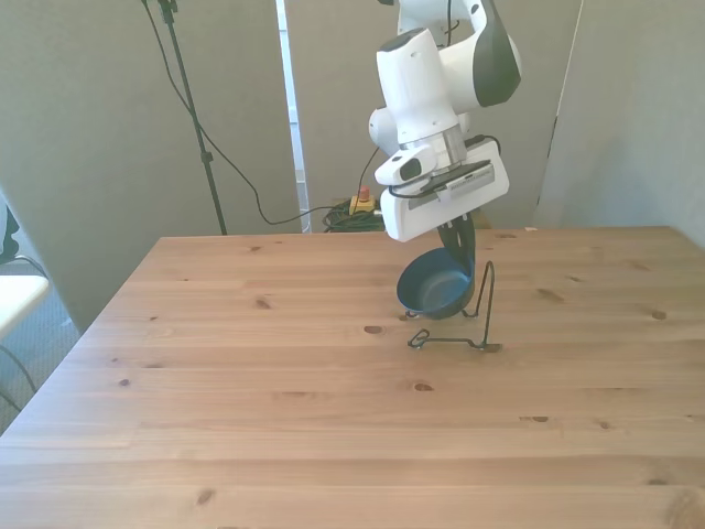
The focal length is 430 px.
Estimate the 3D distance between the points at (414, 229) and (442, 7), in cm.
38.9
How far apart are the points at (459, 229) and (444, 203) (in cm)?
5.2
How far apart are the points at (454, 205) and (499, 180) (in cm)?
8.3
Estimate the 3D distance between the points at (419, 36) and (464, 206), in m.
0.23
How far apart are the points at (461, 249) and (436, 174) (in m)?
0.12
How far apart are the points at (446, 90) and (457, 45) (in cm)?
9.4
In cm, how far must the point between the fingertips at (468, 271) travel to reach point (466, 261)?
2.5
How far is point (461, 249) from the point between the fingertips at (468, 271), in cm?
4.5
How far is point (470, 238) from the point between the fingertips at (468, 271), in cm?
5.5
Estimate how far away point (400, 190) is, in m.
0.58
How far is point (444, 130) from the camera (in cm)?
56.3
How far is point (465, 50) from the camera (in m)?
0.59
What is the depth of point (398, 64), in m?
0.54
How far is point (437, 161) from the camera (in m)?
0.57
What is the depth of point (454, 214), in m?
0.62
